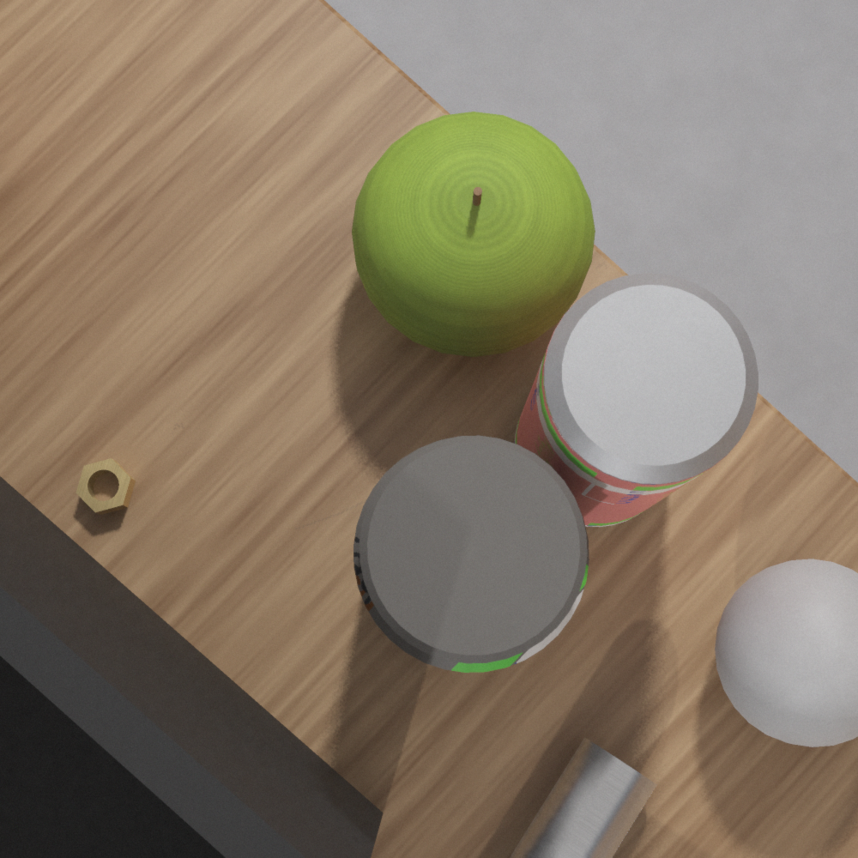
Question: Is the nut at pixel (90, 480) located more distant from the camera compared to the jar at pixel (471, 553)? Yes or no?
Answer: Yes

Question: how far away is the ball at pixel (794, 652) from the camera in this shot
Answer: Roughly 16.6in

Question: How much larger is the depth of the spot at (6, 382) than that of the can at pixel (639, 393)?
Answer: Roughly 5.4in

